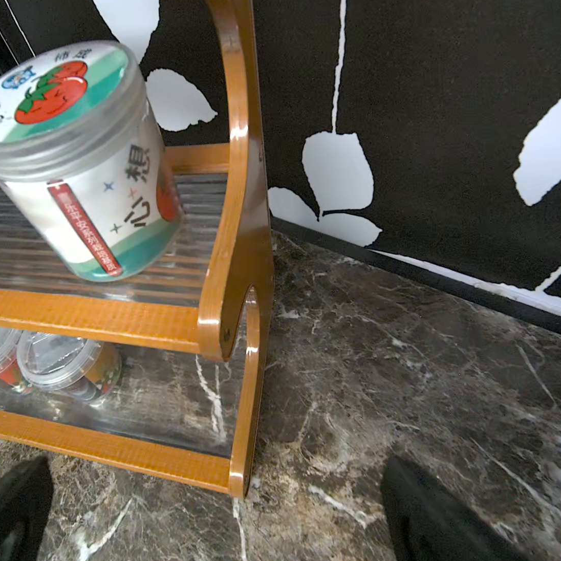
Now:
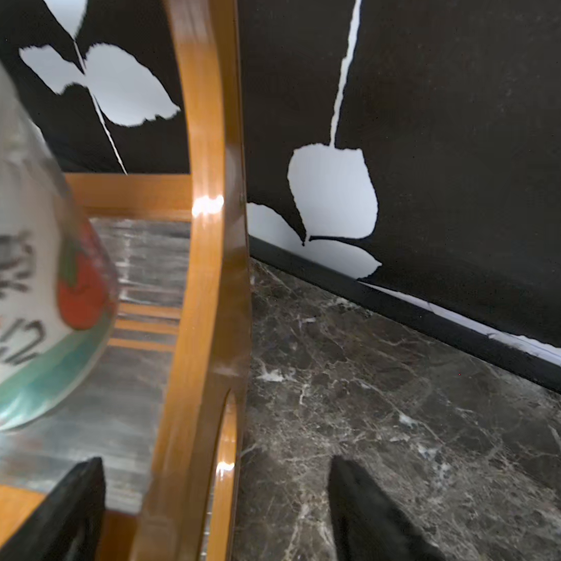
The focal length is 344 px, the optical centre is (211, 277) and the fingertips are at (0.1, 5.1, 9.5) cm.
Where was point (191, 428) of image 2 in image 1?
[227, 255]
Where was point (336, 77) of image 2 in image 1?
[332, 79]
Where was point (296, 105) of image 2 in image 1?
[305, 103]
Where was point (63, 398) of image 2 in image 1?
[149, 266]
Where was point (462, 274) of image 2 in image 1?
[446, 231]
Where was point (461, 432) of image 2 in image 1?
[443, 351]
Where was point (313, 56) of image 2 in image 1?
[314, 65]
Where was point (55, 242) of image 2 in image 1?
[157, 160]
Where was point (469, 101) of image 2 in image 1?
[427, 89]
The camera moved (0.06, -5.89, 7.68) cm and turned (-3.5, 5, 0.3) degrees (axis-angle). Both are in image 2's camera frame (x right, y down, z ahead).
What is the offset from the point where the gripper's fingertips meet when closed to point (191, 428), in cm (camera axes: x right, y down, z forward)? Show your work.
Same point in image 1: (227, 255)
Lens distortion: small
Without the rotation = (227, 255) rotated by (3.5, -5, -0.3) degrees = (197, 234)
Disparity in y = 234 - 428 = -194 px
Pixels from centre = 234 - 277 = -43 px
Depth = (focal length * move down - pixels from centre * move ahead) / disparity = (344 * (-5.89) - (-43) * 7.68) / (-194) = (-2026.16 - (-330.24)) / (-194) = -1695.92 / (-194) = 8.7 cm
Right of the camera ~ -0.5 cm
Down from the camera ~ 3.6 cm
From the fingertips = (right, down, depth) - fingertips = (-0.5, 3.6, 8.7) - (0.1, 5.1, 9.5) = (-0.6, -1.5, -0.8) cm
Is that point where the fingertips would close? maybe
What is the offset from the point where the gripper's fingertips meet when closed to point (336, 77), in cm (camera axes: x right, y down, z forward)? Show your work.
Same point in image 1: (332, 79)
Lens distortion: small
Without the rotation = (332, 79) rotated by (3.5, -5, -0.3) degrees = (302, 55)
Disparity in x = 302 - 336 = -34 px
Pixels from centre = 302 - 211 = 91 px
Depth = (focal length * move right - pixels from centre * move ahead) / disparity = (344 * 0.06 - 91 * 7.68) / (-34) = (20.64 - 698.88) / (-34) = -678.24 / (-34) = 19.9 cm
Right of the camera ~ 7.2 cm
Down from the camera ~ -10.8 cm
From the fingertips = (right, down, depth) - fingertips = (7.2, -10.8, 19.9) - (0.1, 5.1, 9.5) = (7.1, -15.9, 10.4) cm
Is that point where the fingertips would close? no
